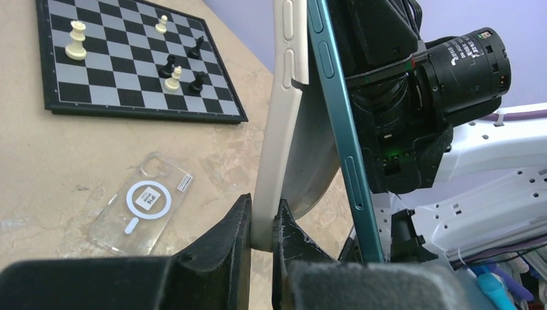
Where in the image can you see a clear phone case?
(138,204)

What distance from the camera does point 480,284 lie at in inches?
28.78

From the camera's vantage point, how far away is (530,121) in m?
0.264

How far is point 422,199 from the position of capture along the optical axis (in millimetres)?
725

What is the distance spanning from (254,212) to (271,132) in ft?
0.114

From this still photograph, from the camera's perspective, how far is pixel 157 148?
16.84 inches

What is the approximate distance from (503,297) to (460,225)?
1.697ft

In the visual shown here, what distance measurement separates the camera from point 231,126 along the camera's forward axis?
1.807 ft

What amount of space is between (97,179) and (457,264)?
83.2 cm

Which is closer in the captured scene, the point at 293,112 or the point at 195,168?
the point at 293,112

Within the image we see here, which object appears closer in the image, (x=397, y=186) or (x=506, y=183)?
(x=397, y=186)

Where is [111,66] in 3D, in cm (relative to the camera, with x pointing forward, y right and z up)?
(43.8, -26.5, 14.5)

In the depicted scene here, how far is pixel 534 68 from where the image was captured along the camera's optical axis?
1.683 feet

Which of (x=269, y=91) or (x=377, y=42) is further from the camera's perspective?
(x=269, y=91)

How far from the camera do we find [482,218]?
376 millimetres

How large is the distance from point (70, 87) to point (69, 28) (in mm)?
127

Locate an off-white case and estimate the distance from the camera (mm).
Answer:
[277, 128], 106 mm

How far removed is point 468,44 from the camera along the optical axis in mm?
205

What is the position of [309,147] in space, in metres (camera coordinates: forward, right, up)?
(0.140, 0.016, 0.005)
